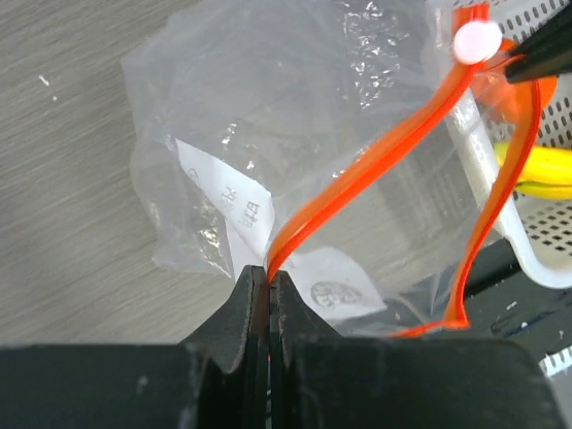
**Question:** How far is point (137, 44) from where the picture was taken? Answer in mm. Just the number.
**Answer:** 365

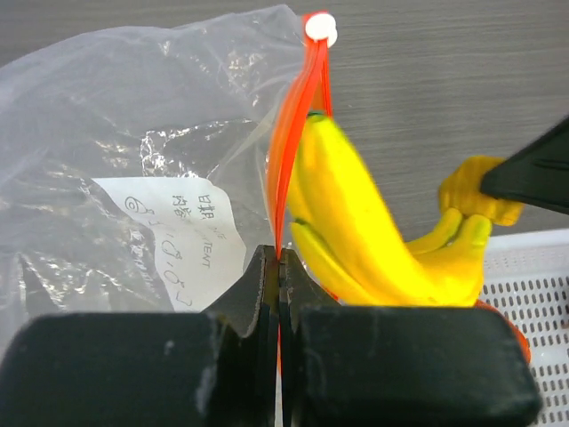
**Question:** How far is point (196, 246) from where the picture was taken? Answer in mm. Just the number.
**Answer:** 379

